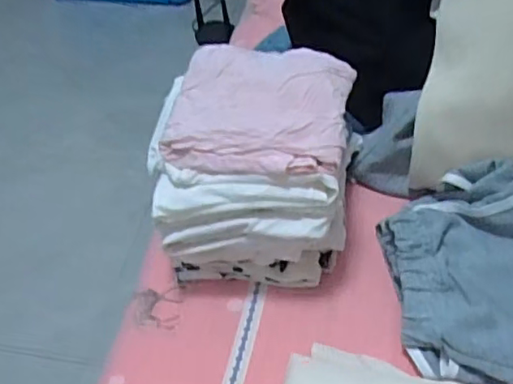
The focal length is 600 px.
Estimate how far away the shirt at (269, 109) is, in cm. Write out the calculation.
Opposite edges: (162, 137), (346, 136)
Physical size ~ 20.3 cm
Size in the image = sqrt((346 - 162)**2 + (137 - 136)**2) = 184 px
Distance from the camera = focal length * physical size / size in the image = 600 * 20.3 / 184 = 66.2 cm
